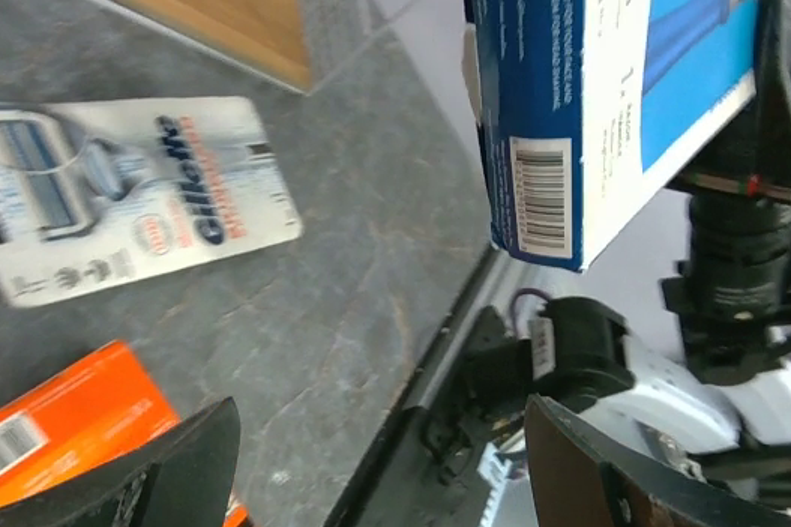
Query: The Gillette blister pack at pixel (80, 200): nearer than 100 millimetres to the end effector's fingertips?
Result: no
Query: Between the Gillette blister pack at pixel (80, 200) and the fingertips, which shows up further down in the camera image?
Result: the fingertips
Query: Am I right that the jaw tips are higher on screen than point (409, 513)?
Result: yes
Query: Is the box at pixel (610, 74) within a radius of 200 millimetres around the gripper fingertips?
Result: yes
